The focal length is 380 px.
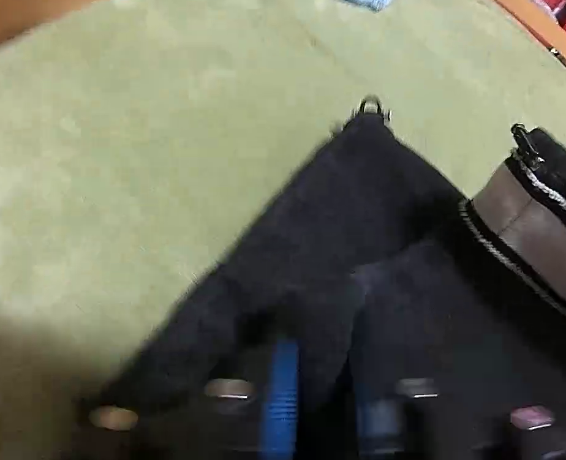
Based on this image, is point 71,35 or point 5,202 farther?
point 71,35

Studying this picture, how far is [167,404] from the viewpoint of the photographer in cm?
9.9

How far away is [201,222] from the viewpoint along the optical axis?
0.144m

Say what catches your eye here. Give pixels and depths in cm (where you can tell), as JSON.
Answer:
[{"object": "pants", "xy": [369, 212], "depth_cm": 17.8}, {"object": "zippered cuffs", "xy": [528, 157]}]

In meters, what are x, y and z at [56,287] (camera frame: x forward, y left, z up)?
(0.106, 0.074, -0.019)

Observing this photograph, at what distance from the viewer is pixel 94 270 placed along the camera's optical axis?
0.116 m

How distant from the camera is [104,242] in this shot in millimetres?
122

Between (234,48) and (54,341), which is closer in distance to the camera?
(54,341)

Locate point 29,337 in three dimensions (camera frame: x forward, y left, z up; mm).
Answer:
(93, 78, -33)

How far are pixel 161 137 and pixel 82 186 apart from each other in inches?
1.74

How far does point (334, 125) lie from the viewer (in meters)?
0.215

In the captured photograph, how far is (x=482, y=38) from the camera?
1.736 feet

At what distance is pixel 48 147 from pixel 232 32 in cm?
15.5

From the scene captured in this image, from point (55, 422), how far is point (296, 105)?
194 millimetres

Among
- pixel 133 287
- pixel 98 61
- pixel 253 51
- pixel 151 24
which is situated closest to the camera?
pixel 133 287

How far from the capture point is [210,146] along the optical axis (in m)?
0.167

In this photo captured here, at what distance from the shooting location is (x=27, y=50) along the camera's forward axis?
0.492ft

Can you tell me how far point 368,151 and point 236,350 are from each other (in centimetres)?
13.5
